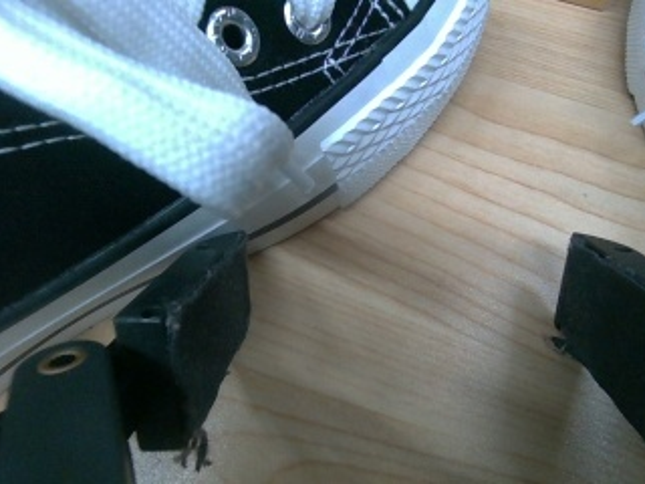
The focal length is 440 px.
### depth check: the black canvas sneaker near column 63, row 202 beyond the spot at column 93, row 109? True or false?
True.

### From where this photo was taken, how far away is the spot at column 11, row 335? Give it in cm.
Close to 8.3 cm.

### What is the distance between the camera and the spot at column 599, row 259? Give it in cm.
The camera is 7.4 cm from the spot at column 599, row 259.

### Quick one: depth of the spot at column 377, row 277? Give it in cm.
Approximately 10.9 cm.

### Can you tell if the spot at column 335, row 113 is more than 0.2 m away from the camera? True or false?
False.

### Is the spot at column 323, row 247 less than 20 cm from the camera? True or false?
True.

